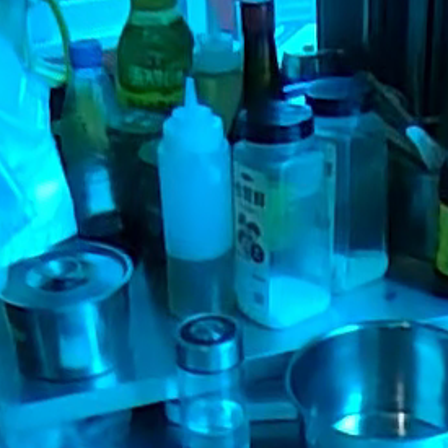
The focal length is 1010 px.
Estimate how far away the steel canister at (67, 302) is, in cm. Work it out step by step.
Opposite edges: (74, 238), (74, 383)
Physical size ≈ 12.9 cm
Size in pixels = 383 − 238 = 145 px
Distance = focal length × physical size ÷ size in pixels = 1010 × 12.9 ÷ 145 = 89.9 cm
